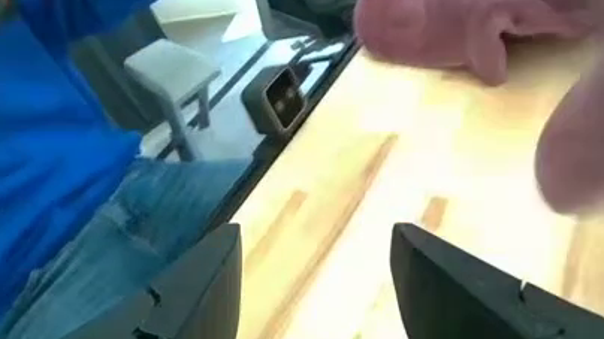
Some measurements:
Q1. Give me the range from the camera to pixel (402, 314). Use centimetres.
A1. 9.9 centimeters.

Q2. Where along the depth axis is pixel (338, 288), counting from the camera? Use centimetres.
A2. 29.0 centimeters.

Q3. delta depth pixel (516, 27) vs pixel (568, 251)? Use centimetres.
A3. 10.0 centimeters.

